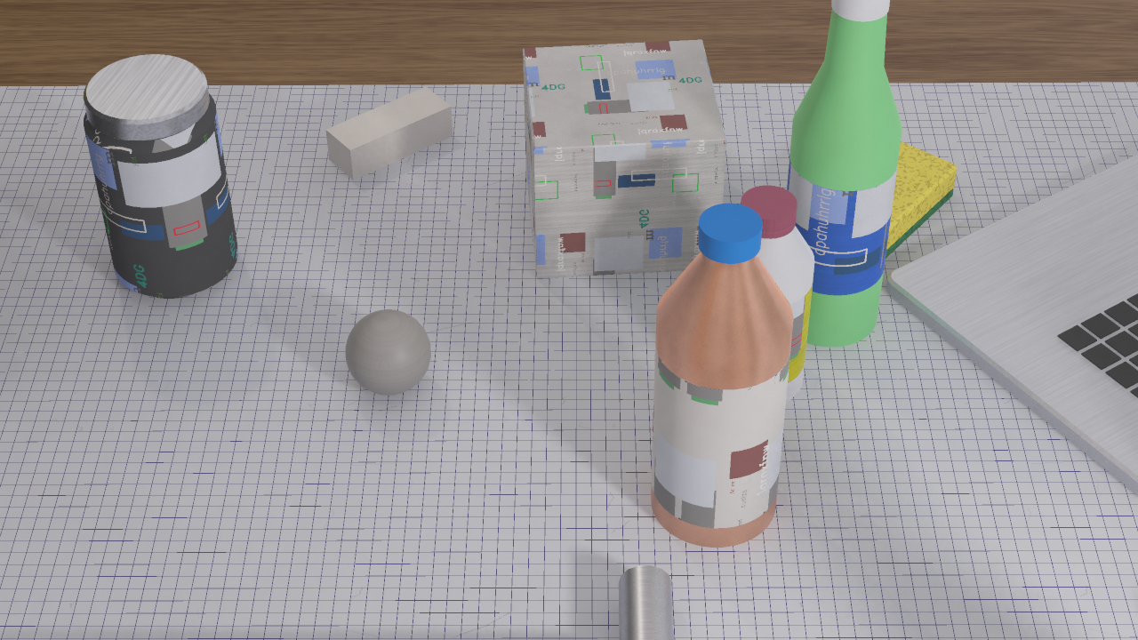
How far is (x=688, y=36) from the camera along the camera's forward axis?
9.513ft

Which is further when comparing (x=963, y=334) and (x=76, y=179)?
(x=76, y=179)

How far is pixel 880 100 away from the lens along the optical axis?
102.5 cm

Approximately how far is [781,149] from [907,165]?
3.69 inches

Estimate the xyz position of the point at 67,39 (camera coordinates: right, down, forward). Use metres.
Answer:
(-0.763, -0.426, 2.906)

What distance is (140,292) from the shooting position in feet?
3.783

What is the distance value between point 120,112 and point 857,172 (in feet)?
1.353

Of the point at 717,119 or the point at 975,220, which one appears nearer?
the point at 717,119

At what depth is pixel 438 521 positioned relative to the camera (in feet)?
3.347

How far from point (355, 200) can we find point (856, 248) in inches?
13.38

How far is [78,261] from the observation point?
118.6 centimetres

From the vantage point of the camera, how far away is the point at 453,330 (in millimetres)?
1136

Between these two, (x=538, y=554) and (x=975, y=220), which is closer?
(x=538, y=554)

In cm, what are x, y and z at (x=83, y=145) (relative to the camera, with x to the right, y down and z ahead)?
(-32.5, -11.7, 127.8)

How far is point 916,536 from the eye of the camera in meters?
1.010

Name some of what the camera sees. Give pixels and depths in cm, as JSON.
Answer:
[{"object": "ball", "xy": [388, 352], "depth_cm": 106.1}]

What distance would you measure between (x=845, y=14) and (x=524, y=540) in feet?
1.057

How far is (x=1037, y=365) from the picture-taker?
1.091 meters
